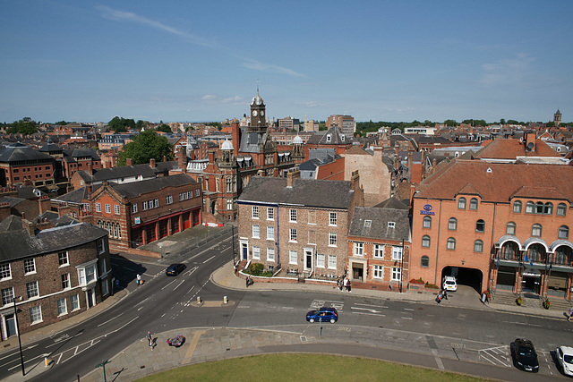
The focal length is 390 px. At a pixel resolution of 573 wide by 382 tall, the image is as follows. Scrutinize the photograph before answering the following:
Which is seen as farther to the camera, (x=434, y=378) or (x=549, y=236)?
(x=549, y=236)

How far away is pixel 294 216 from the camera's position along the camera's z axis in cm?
5012

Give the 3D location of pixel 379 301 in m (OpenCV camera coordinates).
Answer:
(10.15, 12.16, 42.97)

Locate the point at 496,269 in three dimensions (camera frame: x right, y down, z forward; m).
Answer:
(22.93, 8.60, 42.84)

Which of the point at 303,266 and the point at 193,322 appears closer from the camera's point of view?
the point at 193,322

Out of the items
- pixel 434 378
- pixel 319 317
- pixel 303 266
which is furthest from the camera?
pixel 303 266

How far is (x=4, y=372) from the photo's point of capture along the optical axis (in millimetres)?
31672

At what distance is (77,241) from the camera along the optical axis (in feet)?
136

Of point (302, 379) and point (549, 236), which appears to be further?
point (549, 236)

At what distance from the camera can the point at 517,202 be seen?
4197 cm

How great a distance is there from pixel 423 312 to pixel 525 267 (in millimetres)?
12145

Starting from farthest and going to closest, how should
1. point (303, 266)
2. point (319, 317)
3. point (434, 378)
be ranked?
point (303, 266) > point (319, 317) > point (434, 378)

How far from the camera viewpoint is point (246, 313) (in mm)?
41062

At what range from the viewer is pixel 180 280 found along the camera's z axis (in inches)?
1992

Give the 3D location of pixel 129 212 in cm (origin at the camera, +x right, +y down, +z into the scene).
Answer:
(-2488, 340, 6212)

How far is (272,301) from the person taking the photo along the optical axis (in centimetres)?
4381

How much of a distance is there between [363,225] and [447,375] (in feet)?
67.2

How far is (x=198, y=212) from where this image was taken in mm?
78312

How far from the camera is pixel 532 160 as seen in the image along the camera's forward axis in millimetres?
58625

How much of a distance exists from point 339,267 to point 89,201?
142 ft

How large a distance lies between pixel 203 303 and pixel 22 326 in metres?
17.2

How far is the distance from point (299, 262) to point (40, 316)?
94.0ft

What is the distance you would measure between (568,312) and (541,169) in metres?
15.3
